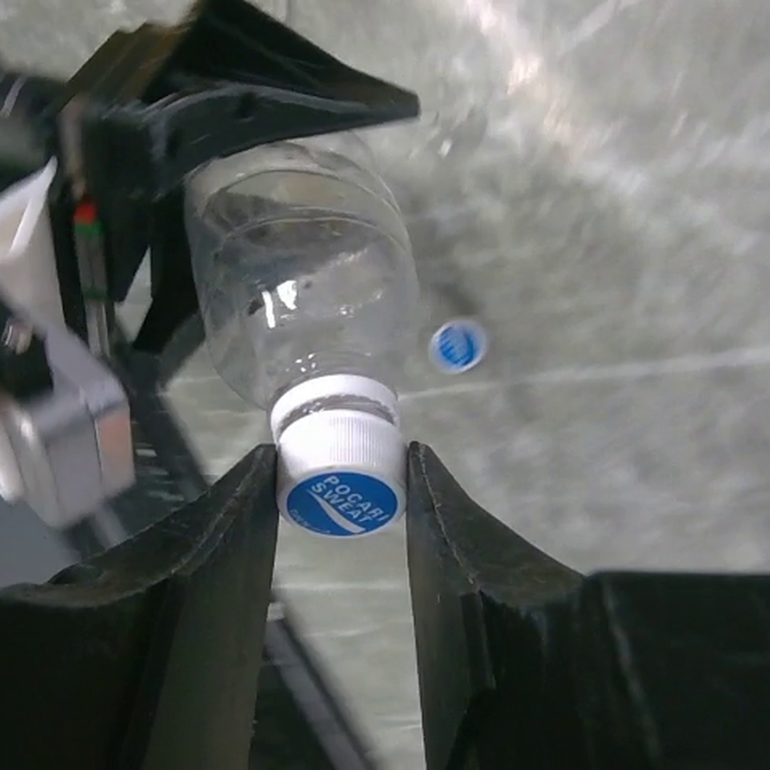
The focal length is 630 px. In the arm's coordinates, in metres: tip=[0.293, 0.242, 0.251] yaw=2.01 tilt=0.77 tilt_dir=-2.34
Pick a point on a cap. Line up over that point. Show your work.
Cap: pixel (342, 449)
Going straight down, the gripper lands at: (340, 459)
Gap right in the picture ~ 0.007 m
Gap up in the picture ~ 0.007 m
Picture right, in the arm's axes = (cos(yaw), sin(yaw)) = (cos(2.01), sin(2.01)) = (-0.425, 0.905)
Picture up, in the arm's axes = (-sin(yaw), cos(yaw)) = (-0.905, -0.425)
Move = gap right * picture right + gap up * picture up = 0.007 * (-0.425, 0.905) + 0.007 * (-0.905, -0.425) = (-0.009, 0.003) m
Goal = tip + move = (0.293, 0.242) + (-0.009, 0.003) = (0.284, 0.245) m
Length of the move = sqrt((-0.009)**2 + 0.003**2) = 0.009 m
Lined up before moving (within 0.02 m)? 0.009 < 0.02, so yes
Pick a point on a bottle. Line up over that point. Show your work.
Bottle: pixel (307, 281)
Going straight down, the gripper lands at: (340, 459)
Gap right in the picture ~ -0.014 m
Gap up in the picture ~ 0.042 m
Picture right, in the arm's axes = (cos(yaw), sin(yaw)) = (cos(2.01), sin(2.01)) = (-0.425, 0.905)
Picture up, in the arm's axes = (-sin(yaw), cos(yaw)) = (-0.905, -0.425)
Move = gap right * picture right + gap up * picture up = -0.014 * (-0.425, 0.905) + 0.042 * (-0.905, -0.425) = (-0.032, -0.031) m
Goal = tip + move = (0.293, 0.242) + (-0.032, -0.031) = (0.261, 0.211) m
Length of the move = sqrt((-0.032)**2 + (-0.031)**2) = 0.045 m
Lined up before moving (within 0.02 m)? 0.045 >= 0.02, so no
